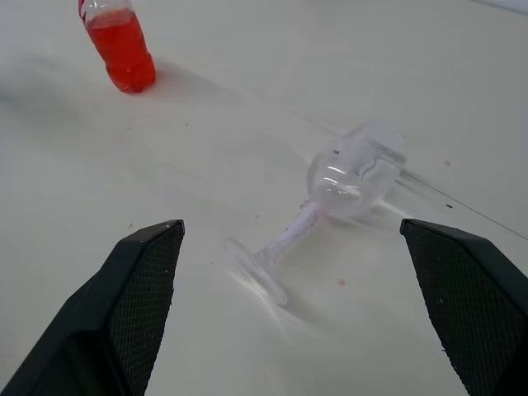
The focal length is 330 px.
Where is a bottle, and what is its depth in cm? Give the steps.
Location: (110, 21)
Endpoints: (98, 51), (141, 31)
Size in pixels = √((141 - 98)² + (51 - 31)²) = 47 px
True size ≈ 5.6 cm
Distance = focal length · true size / size in pixels = 330 · 5.6 / 47 = 39.3 cm
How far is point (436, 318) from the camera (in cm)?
8.4
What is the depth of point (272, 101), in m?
0.396
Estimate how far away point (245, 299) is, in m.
0.257
